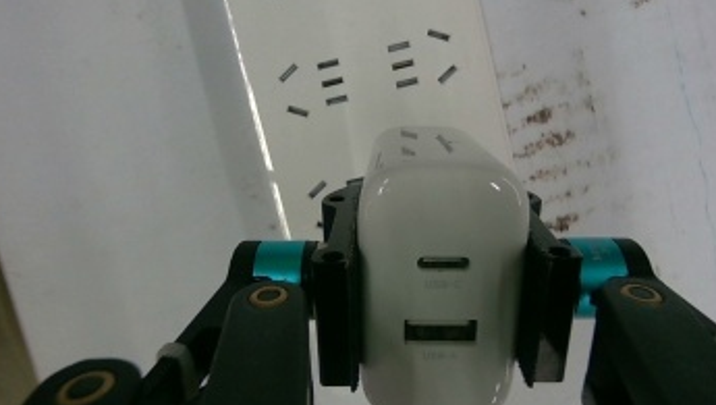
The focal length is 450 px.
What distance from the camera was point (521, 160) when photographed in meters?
0.183

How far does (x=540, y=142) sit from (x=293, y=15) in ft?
0.356

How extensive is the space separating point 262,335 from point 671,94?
0.192m

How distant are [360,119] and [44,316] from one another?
0.167 m

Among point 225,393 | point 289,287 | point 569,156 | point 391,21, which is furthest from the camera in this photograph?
point 569,156

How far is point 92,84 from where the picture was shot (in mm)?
193

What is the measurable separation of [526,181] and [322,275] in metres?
0.131

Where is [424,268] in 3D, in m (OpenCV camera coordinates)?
(0.012, 0.012, 0.083)

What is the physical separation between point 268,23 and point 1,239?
0.506 ft

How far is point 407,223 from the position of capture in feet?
0.265

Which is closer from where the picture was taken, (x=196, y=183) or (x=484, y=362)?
(x=484, y=362)

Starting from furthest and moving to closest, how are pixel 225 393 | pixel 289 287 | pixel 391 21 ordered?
pixel 391 21, pixel 289 287, pixel 225 393

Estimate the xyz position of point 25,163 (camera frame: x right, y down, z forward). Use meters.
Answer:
(-0.142, -0.017, 0.199)

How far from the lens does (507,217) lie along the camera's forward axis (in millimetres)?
80

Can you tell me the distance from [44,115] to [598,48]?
0.233 meters

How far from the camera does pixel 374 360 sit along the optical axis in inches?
3.53

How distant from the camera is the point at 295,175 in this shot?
16.2cm

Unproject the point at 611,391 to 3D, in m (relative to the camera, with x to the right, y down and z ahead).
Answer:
(0.039, 0.029, 0.067)

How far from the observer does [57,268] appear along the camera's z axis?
0.203 meters

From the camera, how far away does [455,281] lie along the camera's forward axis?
8.3 centimetres

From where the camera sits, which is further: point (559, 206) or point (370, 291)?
point (559, 206)

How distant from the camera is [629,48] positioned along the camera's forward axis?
17.6cm

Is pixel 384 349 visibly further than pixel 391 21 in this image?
No
